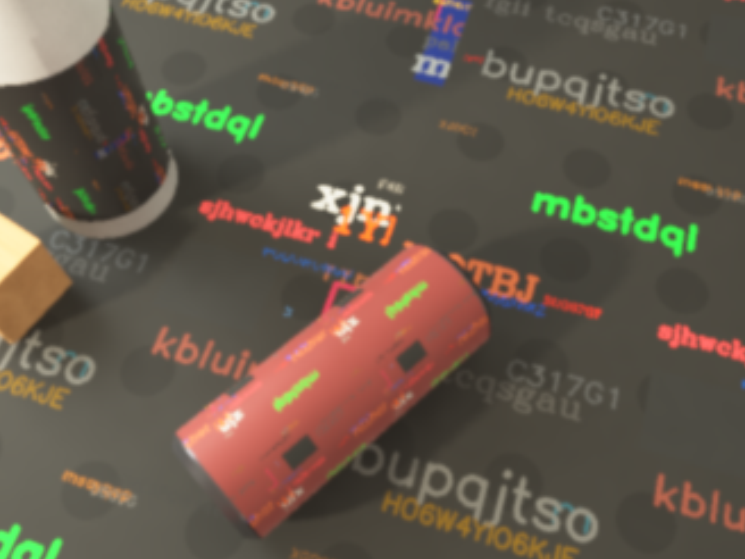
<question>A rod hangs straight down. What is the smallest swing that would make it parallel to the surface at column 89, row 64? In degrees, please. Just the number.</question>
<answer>0</answer>
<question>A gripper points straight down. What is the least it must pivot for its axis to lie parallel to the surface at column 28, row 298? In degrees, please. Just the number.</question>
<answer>0</answer>
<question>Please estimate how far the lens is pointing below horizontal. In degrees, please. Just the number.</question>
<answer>62</answer>
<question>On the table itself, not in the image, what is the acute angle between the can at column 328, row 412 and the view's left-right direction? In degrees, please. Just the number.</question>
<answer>42</answer>
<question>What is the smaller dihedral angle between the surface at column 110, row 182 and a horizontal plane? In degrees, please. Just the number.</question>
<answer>90</answer>
